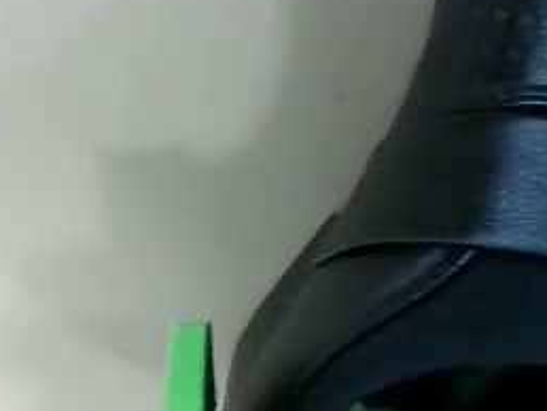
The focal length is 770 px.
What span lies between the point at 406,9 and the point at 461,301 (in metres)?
0.09

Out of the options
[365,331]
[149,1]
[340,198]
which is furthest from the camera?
[340,198]

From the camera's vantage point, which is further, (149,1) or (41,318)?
(41,318)

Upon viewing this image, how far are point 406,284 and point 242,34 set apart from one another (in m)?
0.09

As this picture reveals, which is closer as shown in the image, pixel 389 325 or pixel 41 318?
pixel 389 325

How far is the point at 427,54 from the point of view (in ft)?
0.46

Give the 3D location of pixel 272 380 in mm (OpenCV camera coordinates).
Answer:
(0, 27, 118)

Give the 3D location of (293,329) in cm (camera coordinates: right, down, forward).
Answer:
(0.3, 1.9, 11.8)

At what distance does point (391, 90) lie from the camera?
18.3cm

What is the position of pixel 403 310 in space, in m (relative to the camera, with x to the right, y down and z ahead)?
(0.019, 0.015, 0.109)

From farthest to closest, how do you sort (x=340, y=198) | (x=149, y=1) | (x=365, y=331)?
(x=340, y=198) → (x=149, y=1) → (x=365, y=331)

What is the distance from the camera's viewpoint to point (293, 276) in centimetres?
20.2

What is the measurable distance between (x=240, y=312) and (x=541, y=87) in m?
0.12

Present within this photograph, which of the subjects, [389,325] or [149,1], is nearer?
[389,325]

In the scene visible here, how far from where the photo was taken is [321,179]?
196 millimetres

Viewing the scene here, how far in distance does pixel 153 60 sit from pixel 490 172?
9.5 centimetres

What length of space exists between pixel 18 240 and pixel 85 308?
2.8 centimetres

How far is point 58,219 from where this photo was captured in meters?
0.20

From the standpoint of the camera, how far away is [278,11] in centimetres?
17.4

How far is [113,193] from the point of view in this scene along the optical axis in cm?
19.7

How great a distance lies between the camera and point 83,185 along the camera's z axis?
19.6cm

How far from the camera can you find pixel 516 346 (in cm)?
10.2

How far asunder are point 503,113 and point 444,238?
0.02 metres
